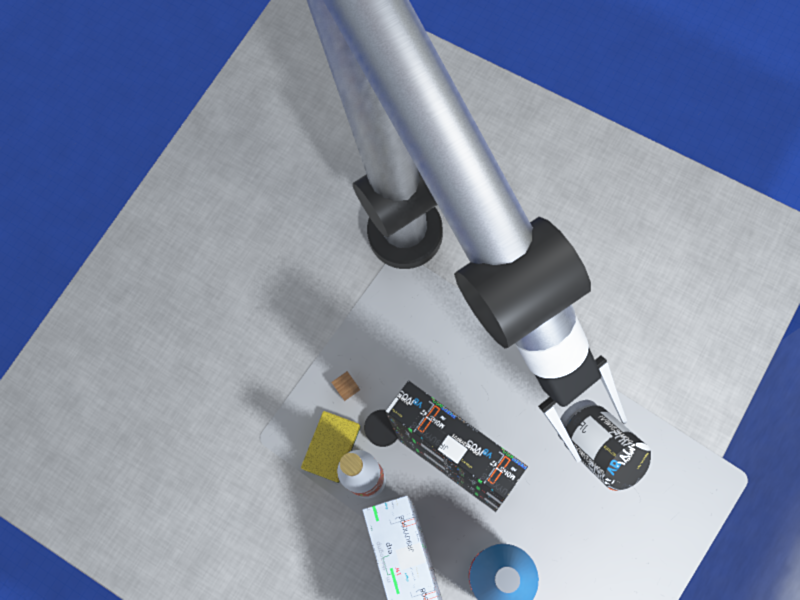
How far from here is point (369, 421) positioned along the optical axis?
143.3 centimetres

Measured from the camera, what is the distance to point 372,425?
4.694 ft

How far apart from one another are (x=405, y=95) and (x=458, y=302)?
66.6 centimetres

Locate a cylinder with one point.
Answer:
[379, 429]

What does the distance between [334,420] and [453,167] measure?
65.7cm

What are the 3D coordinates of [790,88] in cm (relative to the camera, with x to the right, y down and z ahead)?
(100.7, -54.5, 230.6)

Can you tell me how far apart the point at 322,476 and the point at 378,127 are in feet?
1.883

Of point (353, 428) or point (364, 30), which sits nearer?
point (364, 30)

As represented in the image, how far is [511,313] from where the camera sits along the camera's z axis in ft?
2.942

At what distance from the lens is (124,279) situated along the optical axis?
61.23 inches

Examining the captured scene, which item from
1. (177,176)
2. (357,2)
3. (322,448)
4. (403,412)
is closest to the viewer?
(357,2)

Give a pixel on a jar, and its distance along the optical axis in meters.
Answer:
(606, 445), 1.099 meters

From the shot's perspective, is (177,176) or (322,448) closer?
(322,448)

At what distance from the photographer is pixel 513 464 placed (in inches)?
44.37

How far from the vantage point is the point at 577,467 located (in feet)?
4.642

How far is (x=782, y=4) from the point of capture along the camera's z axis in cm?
237.6

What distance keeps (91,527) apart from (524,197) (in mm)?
903

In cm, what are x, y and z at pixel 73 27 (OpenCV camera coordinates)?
(-91.1, -76.0, 249.5)

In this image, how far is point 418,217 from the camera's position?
4.600 feet
